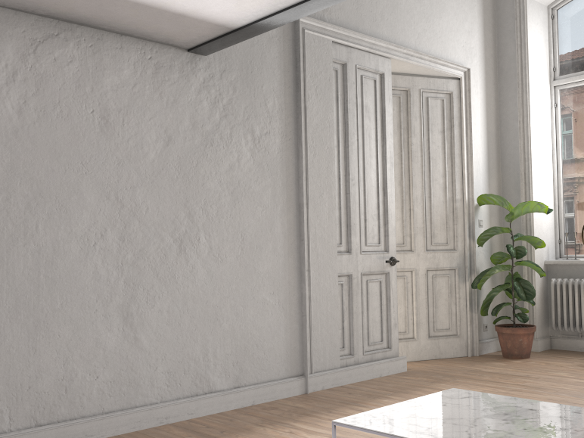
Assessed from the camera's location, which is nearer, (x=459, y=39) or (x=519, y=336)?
(x=519, y=336)

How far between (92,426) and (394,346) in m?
2.86

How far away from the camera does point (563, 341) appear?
6914 mm

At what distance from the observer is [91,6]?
378cm

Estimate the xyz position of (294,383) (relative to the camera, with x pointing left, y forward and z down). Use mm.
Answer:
(-20, 5026, 1238)

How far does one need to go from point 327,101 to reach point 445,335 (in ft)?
8.84

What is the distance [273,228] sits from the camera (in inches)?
197

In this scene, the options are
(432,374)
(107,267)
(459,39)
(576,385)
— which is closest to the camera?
(107,267)

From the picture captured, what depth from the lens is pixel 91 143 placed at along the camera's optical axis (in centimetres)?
408

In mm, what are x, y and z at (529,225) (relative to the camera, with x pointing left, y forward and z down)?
(-2487, 6960, 71)

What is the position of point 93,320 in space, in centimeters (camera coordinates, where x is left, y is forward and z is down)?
(118, 402, 61)

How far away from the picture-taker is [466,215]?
671 centimetres

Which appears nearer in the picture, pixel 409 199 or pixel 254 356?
pixel 254 356

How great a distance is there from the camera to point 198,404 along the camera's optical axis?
444 centimetres

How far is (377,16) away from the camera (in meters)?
5.95

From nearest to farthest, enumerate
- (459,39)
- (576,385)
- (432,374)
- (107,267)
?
(107,267) < (576,385) < (432,374) < (459,39)

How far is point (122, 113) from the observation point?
4.23m

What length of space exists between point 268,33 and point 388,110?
4.81 ft

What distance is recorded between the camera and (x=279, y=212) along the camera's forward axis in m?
5.06

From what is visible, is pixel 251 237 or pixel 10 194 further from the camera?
pixel 251 237

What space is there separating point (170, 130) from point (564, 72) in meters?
4.79

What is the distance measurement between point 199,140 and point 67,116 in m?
0.92

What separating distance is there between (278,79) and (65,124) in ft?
5.75
